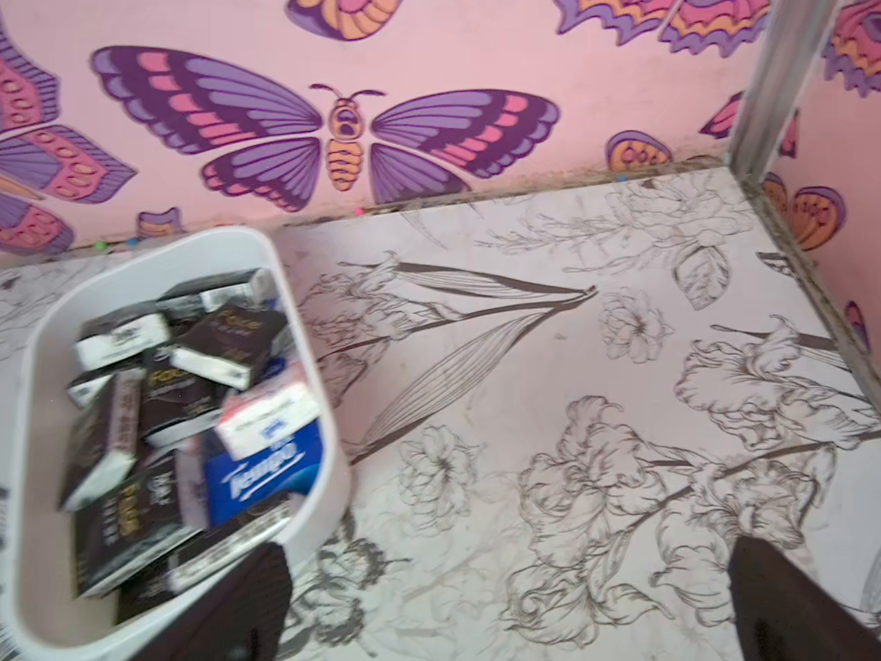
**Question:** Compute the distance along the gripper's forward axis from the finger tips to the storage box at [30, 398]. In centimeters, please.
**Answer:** ~16.5 centimeters

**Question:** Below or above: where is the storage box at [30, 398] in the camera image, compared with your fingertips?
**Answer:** above

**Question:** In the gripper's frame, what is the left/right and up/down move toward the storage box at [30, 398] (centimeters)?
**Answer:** 29.6 centimeters to the left and 8.9 centimeters down

